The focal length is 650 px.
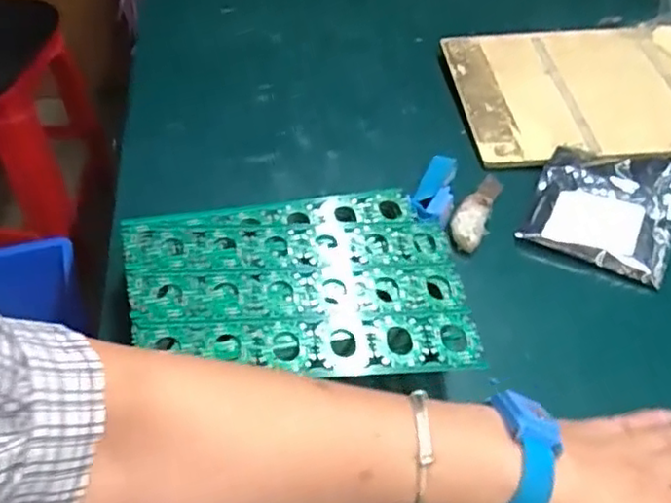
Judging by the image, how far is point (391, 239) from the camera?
1.486 ft

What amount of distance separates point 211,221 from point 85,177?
1371 mm

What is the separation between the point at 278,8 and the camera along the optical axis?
2.673 ft

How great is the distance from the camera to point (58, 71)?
140.0cm

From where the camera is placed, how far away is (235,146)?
23.39 inches

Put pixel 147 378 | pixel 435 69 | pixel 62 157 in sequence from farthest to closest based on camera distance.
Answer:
pixel 62 157
pixel 435 69
pixel 147 378

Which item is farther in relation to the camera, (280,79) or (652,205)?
(280,79)

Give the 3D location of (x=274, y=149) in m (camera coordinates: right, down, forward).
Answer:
(-0.057, -0.095, 0.599)

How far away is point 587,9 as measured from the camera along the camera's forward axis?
1054 mm

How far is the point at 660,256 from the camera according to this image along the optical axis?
52.8 cm

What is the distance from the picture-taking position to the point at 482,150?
61.7 centimetres

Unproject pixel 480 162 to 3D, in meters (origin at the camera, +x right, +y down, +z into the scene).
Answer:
(0.134, -0.082, 0.605)

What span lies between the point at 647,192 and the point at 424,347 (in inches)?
11.40

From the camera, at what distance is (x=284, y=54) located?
29.31 inches

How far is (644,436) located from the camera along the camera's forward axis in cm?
40.6

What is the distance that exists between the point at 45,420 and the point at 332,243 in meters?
0.24

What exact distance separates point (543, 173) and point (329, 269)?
26.4 centimetres

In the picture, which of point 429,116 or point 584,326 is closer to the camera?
point 584,326

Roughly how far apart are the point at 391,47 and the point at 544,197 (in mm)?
305

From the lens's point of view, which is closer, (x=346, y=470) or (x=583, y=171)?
(x=346, y=470)

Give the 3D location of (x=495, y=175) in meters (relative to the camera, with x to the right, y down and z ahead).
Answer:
(0.147, -0.070, 0.602)

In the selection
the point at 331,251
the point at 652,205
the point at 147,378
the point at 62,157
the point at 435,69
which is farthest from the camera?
the point at 62,157

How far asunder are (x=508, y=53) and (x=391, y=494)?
560 mm
